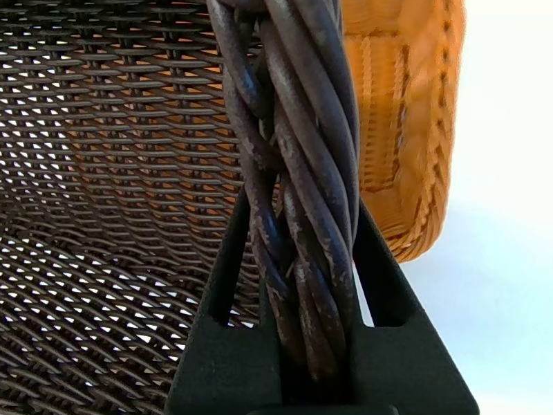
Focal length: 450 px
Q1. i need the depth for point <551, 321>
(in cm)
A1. The camera is 34.9 cm from point <551, 321>.

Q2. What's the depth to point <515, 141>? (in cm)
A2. Point <515, 141> sits about 35.0 cm away.

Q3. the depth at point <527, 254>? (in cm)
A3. Roughly 35.2 cm.

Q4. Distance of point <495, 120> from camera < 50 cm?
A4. Yes

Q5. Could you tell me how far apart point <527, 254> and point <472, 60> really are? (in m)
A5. My estimate is 0.156 m.

